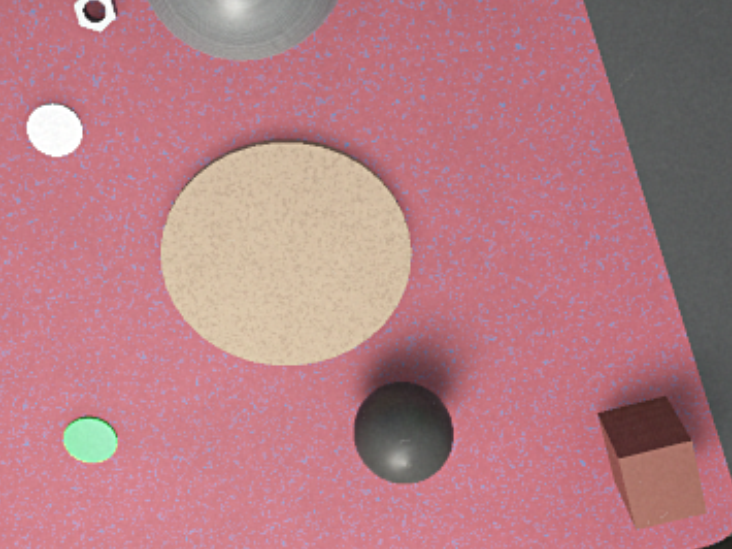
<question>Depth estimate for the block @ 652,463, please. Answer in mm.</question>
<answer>418 mm, roughly.</answer>
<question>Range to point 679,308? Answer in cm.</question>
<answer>The depth is 42.1 cm.</answer>
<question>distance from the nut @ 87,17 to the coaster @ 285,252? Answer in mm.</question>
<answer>That's roughly 116 mm.</answer>
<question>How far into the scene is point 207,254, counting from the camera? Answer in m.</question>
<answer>Maybe 0.391 m.</answer>
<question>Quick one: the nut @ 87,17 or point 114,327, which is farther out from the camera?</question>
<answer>It's point 114,327.</answer>
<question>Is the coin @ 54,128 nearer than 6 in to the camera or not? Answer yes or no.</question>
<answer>No.</answer>
